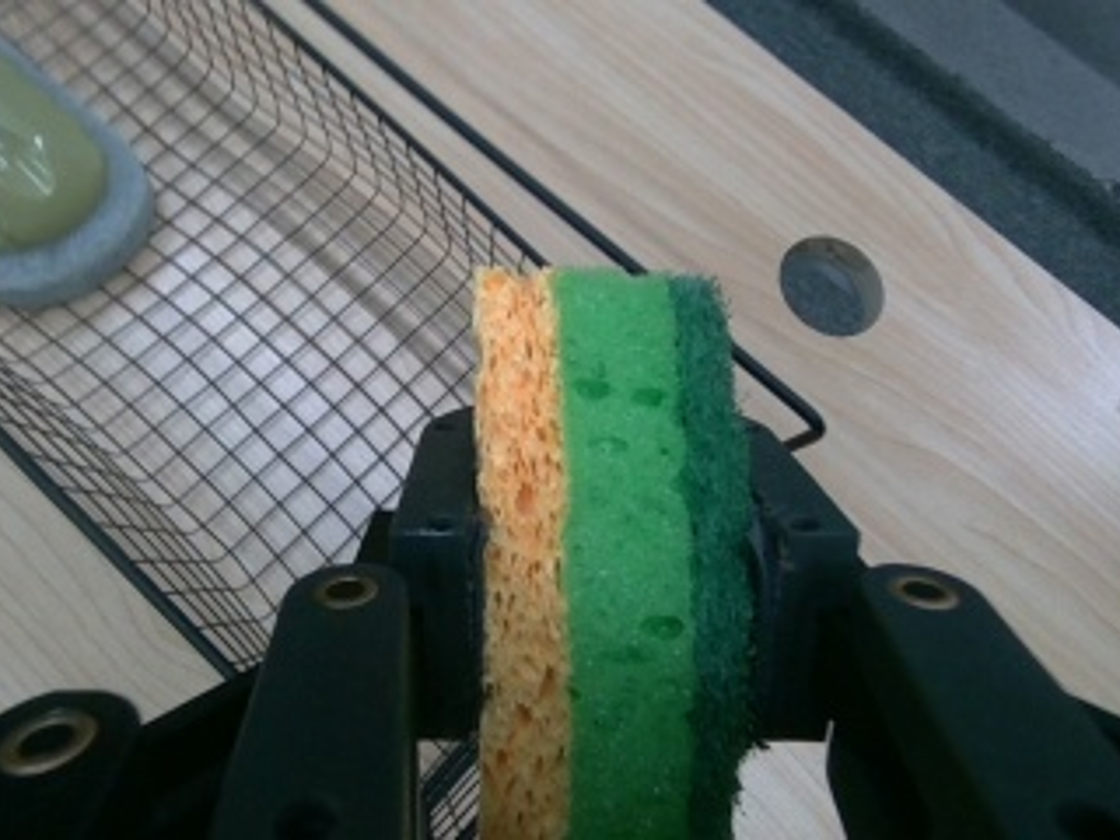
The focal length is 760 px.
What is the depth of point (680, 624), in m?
0.07
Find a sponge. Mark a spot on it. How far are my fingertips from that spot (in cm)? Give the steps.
Where the fingertips would meet: pixel (587, 463), depth ≈ 11.2 cm
Sponge: pixel (614, 481), depth ≈ 7.8 cm
Forward = object depth - fingertip depth = 7.8 - 11.2 = -3.4 cm
Right of the fingertips ≈ 0.0 cm
Down from the fingertips ≈ 0.0 cm
Distance = √(forward² + right² + down²) = √((-3.4)² + 0.0² + 0.0²) = 3.4 cm
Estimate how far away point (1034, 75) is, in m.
1.20
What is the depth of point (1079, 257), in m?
1.10
